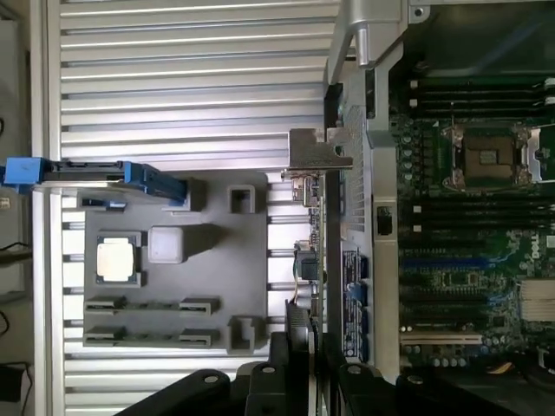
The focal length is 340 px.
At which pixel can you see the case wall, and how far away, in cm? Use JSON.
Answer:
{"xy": [368, 173], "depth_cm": 23.8}

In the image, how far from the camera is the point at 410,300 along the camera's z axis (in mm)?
376

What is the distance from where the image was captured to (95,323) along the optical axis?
0.40 meters

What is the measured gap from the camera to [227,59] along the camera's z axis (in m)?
0.41

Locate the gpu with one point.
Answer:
(328,260)

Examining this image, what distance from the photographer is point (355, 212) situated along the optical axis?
0.942 feet

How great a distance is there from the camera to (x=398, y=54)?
0.25m

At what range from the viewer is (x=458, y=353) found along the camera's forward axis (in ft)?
1.21

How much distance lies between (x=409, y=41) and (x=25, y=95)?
4.488ft

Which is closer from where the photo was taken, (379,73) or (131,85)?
(379,73)

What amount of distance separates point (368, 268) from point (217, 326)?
0.22m

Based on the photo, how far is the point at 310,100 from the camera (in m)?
0.40

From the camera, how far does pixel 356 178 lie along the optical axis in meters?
0.28

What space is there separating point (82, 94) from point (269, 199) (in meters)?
0.27

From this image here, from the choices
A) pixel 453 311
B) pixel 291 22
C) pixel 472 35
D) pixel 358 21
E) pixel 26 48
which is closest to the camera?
pixel 358 21

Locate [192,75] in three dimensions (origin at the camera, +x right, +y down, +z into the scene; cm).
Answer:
(-10.2, -16.4, 40.9)

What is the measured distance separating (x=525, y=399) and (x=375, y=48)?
33.7 cm

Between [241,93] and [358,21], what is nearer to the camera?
[358,21]

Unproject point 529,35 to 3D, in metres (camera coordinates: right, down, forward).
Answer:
(0.221, -0.155, 0.295)
